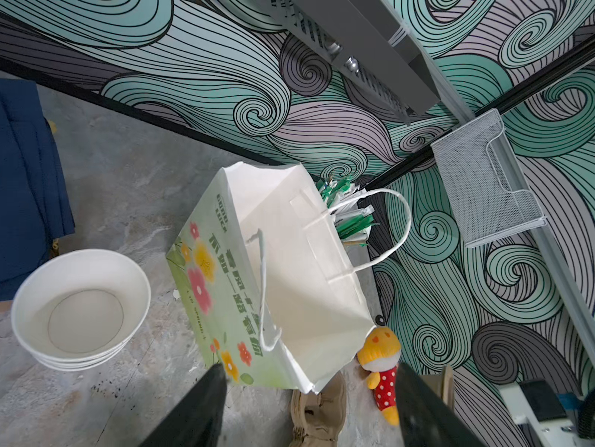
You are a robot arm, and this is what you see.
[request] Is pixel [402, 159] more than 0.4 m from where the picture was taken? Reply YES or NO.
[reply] YES
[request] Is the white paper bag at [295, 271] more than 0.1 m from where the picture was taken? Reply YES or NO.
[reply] YES
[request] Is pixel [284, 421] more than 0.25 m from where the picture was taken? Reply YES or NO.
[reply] YES
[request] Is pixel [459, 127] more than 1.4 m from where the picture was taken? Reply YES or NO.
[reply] NO
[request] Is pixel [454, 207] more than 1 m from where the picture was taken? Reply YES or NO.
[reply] NO
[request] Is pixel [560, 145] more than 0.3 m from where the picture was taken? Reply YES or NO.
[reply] YES
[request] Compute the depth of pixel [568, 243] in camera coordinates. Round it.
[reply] 0.49 m
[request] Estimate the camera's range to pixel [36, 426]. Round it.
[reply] 0.29 m
